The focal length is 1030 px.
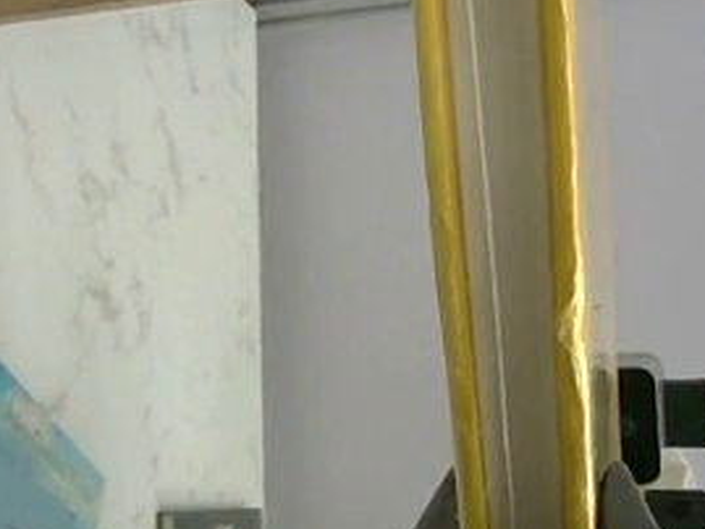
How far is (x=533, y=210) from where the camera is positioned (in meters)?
0.086

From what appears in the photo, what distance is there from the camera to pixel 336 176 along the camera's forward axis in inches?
39.16

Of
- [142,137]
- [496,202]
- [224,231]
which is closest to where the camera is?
[496,202]

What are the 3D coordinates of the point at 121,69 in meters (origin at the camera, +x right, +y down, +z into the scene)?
(-0.154, -0.132, 0.760)

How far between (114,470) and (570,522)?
0.625 meters

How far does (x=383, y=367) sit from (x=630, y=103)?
332 millimetres

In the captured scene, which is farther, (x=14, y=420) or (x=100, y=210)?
(x=100, y=210)

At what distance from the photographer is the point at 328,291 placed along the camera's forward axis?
3.184ft

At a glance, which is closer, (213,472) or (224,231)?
(213,472)

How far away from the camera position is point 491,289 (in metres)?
0.089

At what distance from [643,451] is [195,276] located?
54.4cm

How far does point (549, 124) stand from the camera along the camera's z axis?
0.279ft

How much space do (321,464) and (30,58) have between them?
438mm

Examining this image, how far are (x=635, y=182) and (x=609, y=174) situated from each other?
0.99 inches

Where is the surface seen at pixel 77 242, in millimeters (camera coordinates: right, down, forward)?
(-165, -12, 677)

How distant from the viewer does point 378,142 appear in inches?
39.04

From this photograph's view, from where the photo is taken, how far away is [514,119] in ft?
0.280

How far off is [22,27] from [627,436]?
46.6 cm

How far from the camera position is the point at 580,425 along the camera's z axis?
0.294 ft

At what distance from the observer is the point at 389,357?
94.1 centimetres

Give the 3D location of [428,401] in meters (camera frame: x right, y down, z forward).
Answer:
(0.069, 0.124, 0.922)

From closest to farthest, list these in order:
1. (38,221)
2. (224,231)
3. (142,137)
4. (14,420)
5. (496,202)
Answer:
(496,202)
(14,420)
(38,221)
(142,137)
(224,231)

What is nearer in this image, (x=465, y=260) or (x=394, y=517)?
(x=465, y=260)
